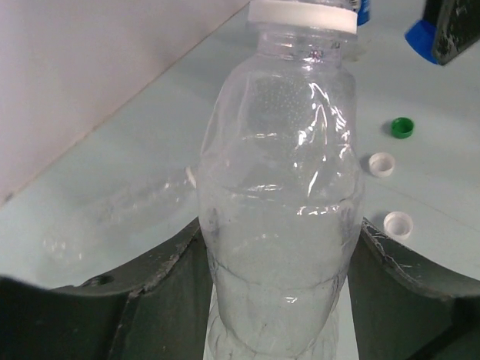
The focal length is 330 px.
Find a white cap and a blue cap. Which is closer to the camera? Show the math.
White cap: at (292, 13), depth ≈ 8.3 cm
Blue cap: at (419, 37), depth ≈ 20.2 cm
Depths: 8.3 < 20.2
Answer: white cap
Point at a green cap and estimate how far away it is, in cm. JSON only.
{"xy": [403, 123], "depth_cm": 45.3}
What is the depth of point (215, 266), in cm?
9.8
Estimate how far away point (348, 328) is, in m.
0.33
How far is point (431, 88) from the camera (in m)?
0.49
